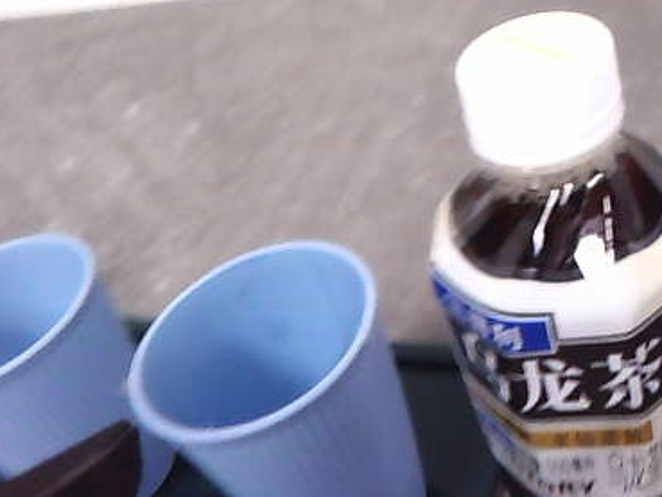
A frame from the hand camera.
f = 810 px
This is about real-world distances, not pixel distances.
The Euclidean distance from the spot at <539, 101> to the spot at <171, 104> measures 54 centimeters.
The 3D distance between the spot at <318, 460> and the spot at <619, 316> comes to 13 centimeters.
Between the spot at <539, 101> and the spot at <318, 460>, the one closer to the camera is the spot at <539, 101>.
From the lens, the spot at <171, 104> is about 65 centimeters away.
